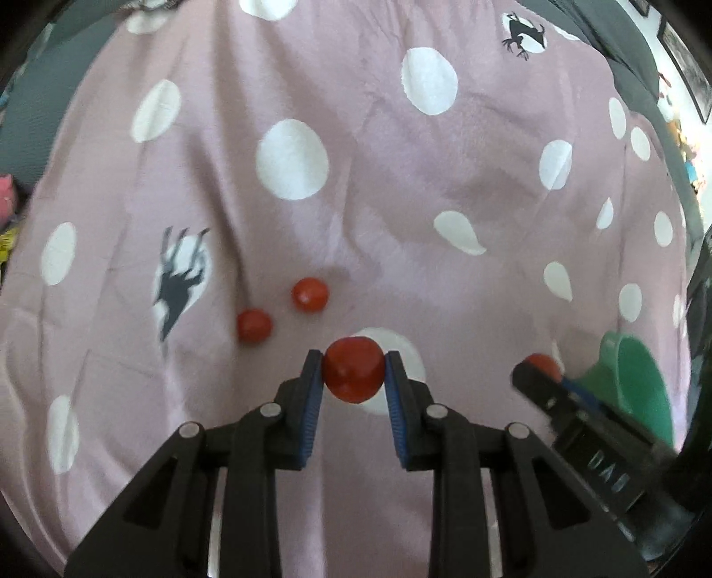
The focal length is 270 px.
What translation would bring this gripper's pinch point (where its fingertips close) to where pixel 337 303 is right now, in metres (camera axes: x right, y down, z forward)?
(-0.016, -0.025, 0.099)

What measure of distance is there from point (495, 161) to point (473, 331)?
0.189 m

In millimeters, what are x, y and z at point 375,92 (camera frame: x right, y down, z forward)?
(18, -188, 208)

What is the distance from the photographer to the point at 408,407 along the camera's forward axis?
79mm

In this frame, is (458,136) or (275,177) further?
(458,136)

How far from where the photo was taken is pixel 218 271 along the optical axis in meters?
0.163

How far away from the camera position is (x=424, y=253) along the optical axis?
9.98 inches

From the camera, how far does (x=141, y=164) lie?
0.571ft

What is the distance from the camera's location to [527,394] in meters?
0.121

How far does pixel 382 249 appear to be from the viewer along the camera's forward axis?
0.244 meters

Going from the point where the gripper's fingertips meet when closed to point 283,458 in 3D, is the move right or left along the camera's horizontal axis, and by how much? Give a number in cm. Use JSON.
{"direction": "left", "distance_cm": 2.0}

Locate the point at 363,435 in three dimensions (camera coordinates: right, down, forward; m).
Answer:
(0.005, 0.098, 0.168)

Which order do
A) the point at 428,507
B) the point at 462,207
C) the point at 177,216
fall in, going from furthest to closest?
the point at 462,207
the point at 177,216
the point at 428,507

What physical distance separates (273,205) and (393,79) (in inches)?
6.49

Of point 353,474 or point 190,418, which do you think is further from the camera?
point 353,474

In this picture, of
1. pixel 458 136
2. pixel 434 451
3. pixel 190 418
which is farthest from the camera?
pixel 458 136

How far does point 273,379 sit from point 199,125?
221 millimetres

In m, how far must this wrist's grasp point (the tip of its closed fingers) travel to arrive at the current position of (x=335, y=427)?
0.070

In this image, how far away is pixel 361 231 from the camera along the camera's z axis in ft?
0.785

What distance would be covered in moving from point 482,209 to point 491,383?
20.2 centimetres

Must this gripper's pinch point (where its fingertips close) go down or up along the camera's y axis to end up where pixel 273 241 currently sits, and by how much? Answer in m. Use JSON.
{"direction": "up", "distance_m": 0.074}

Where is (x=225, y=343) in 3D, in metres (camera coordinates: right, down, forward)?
(-0.080, 0.032, 0.153)

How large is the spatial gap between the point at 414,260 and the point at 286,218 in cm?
12.1

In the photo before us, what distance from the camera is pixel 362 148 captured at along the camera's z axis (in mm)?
244

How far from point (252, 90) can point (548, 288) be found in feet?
1.402

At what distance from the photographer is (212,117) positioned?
159 mm

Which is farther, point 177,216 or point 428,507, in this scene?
point 177,216
